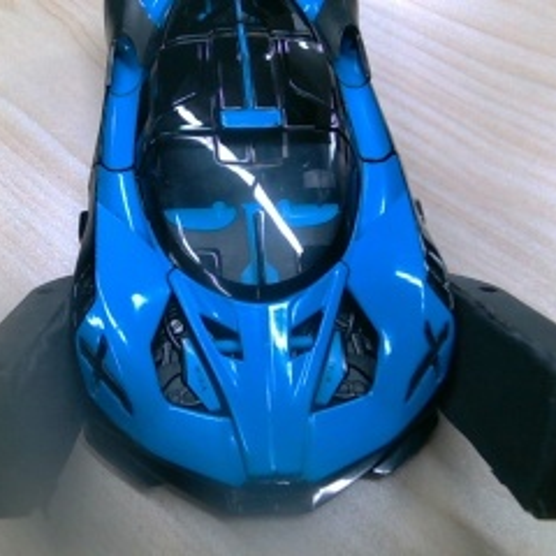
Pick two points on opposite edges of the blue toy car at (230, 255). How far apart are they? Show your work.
Actual size ≈ 5.7 cm
Edge pixels: (79, 255), (436, 255)
Size in the image = 436 − 79 = 357 px
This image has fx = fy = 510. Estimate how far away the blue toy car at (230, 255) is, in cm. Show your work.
Distance = focal length × actual size ÷ size in the image = 510 × 5.7 ÷ 357 = 8.1 cm
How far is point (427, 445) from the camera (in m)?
0.097
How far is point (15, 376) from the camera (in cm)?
6.3
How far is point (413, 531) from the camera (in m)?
0.090
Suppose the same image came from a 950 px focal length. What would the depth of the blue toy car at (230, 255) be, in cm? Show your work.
Distance = focal length × actual size ÷ size in the image = 950 × 5.7 ÷ 357 = 15.2 cm
